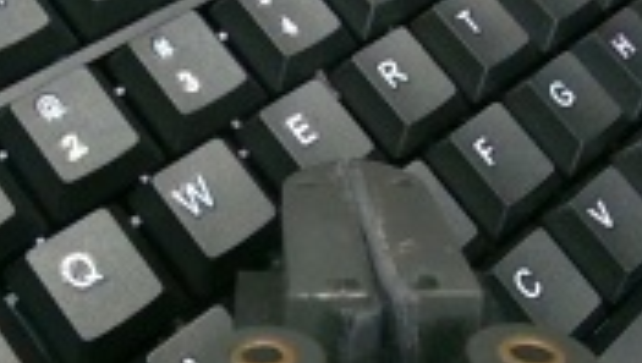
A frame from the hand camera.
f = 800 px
Under 0.2 m from the camera, the point at (89, 34)? Reply YES or NO.

YES

What distance is there between the keyboard at (607, 9) and the point at (409, 130)? Use m.

0.056

depth from camera for the keyboard at (607, 9)
Use m.

0.152

Estimate the distance from the camera to the point at (12, 339). Use m.

0.095

